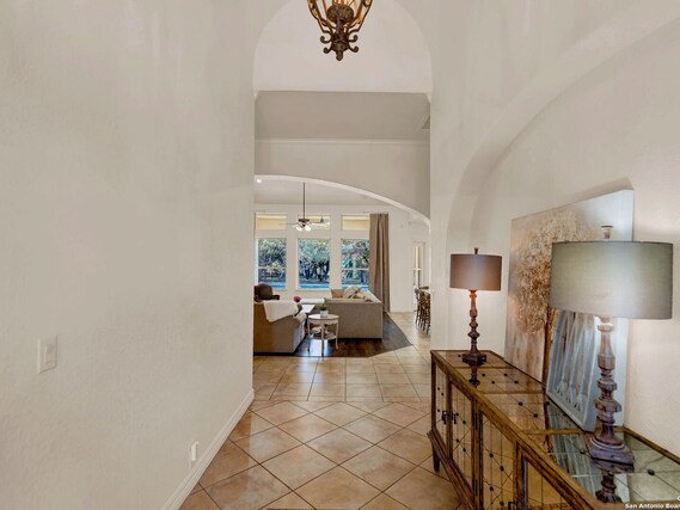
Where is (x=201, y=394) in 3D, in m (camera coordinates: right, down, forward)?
(-0.98, 0.99, 2.41)

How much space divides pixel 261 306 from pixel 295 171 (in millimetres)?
2245

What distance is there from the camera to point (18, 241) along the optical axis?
1.10 meters

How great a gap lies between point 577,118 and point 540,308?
3.51 ft

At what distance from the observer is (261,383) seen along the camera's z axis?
4.17 meters

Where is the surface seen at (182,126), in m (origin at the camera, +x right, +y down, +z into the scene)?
(-0.99, -0.81, 2.15)

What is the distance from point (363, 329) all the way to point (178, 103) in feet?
16.8

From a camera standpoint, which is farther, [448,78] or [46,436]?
[448,78]

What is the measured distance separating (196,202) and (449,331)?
2.62m

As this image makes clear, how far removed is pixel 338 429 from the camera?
3.07 metres

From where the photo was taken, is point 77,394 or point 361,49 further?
point 361,49

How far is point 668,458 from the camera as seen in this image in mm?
1186

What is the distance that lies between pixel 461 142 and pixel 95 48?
2473 mm

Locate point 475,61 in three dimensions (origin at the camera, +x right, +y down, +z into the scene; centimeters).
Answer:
(104, -148, 257)

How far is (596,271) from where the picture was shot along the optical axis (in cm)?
113

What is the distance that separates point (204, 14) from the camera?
8.17ft

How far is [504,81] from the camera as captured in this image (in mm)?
2100

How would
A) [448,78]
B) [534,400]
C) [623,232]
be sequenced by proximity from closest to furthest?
1. [623,232]
2. [534,400]
3. [448,78]

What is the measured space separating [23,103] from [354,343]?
564 cm

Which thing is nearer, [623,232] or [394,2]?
[623,232]

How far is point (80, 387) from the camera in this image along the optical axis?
53.6 inches

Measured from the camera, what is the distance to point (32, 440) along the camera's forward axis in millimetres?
1155

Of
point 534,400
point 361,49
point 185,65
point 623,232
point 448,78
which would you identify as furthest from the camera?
point 361,49
